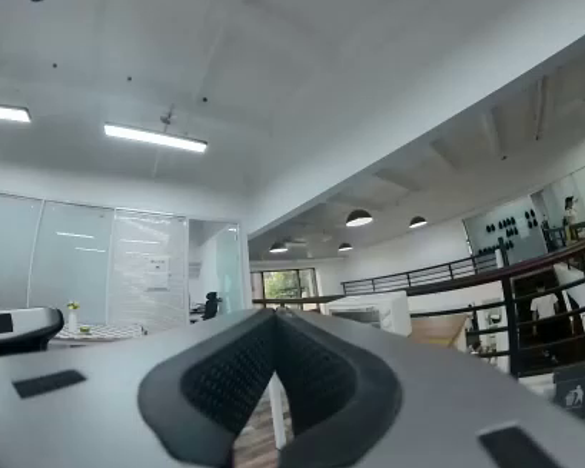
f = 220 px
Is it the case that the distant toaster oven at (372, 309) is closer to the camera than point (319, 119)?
Yes

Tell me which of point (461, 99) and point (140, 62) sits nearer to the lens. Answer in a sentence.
That's point (461, 99).

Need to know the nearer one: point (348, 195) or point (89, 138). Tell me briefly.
Point (89, 138), by the look of it.

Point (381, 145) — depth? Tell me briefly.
6.2 feet or so.

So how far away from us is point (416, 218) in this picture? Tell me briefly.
Maybe 19.7 feet.

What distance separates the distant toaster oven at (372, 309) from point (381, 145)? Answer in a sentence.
I'd say 5.0 feet.

